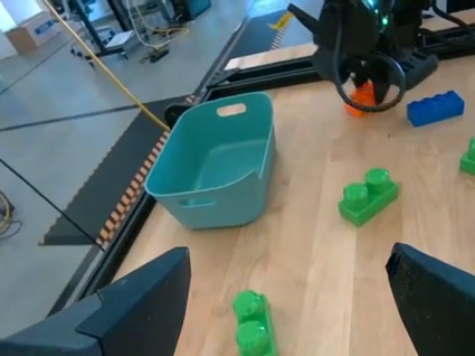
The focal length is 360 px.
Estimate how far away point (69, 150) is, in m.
2.941
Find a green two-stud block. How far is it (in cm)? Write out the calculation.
Location: (257, 346)
Endpoints: (236, 332), (273, 325)
Apparent size = sqrt((273 - 236)^2 + (332 - 325)^2) = 38 px
Physical size: about 3.5 cm
Distance from the camera = focal length * physical size / apparent size = 360 * 3.5 / 38 = 33.2 cm
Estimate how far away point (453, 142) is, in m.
0.449
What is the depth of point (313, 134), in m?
0.551
